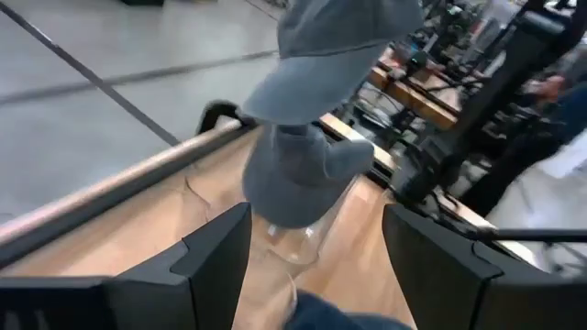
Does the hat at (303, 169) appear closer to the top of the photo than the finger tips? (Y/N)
Y.
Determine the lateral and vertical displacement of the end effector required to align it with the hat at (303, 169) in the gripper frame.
0.1 centimetres left, then 8.1 centimetres down.
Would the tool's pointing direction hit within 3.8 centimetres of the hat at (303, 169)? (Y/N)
N.
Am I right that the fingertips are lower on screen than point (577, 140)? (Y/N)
Y.
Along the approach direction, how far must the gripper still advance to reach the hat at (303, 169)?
27.4 centimetres.
